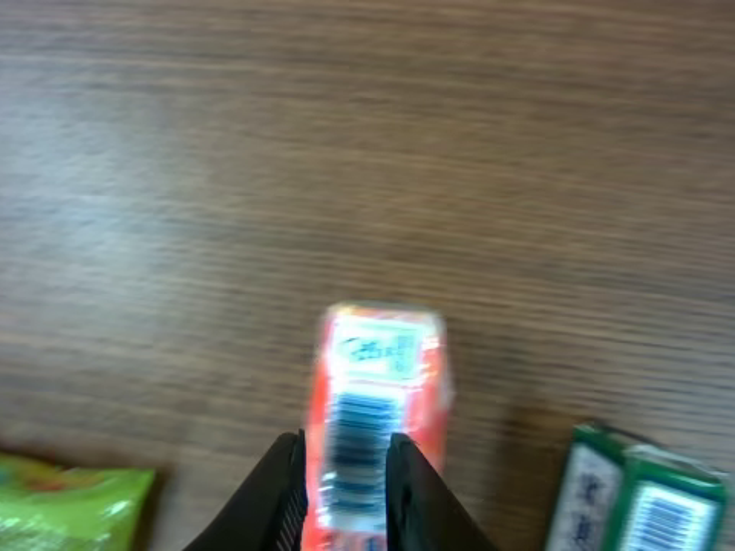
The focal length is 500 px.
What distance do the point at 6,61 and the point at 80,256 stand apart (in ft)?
0.24

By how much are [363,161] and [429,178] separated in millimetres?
22

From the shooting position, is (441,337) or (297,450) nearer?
(297,450)

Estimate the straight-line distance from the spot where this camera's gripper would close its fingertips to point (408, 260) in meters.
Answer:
0.08

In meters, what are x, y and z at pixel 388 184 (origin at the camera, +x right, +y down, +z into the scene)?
(0.006, -0.029, 0.160)

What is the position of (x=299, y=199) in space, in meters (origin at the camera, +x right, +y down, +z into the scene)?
(-0.022, -0.025, 0.160)

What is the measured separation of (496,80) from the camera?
160 millimetres

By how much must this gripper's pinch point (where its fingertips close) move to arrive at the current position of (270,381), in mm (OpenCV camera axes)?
(-27, -1, 63)

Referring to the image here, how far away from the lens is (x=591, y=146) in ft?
0.52

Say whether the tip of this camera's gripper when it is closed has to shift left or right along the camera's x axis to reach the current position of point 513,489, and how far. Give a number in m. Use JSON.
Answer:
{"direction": "right", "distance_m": 0.049}

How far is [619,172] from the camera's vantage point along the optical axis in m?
0.16

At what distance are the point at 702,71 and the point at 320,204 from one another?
12.6 centimetres

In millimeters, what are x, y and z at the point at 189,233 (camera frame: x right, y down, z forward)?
(-59, -14, 160)

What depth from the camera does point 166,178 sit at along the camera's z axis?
16.1 cm

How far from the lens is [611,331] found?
0.15 metres

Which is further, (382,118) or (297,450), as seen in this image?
(382,118)

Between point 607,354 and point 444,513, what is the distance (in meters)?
0.11

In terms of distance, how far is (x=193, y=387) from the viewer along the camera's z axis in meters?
0.16

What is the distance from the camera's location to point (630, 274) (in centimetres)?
15.6

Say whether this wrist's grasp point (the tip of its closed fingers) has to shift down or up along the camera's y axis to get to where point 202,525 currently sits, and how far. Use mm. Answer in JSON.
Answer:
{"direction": "down", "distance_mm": 46}

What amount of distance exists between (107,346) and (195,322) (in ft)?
0.10

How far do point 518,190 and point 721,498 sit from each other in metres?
0.10

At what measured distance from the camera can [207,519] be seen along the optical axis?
0.16 m

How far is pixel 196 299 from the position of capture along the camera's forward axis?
16.0cm
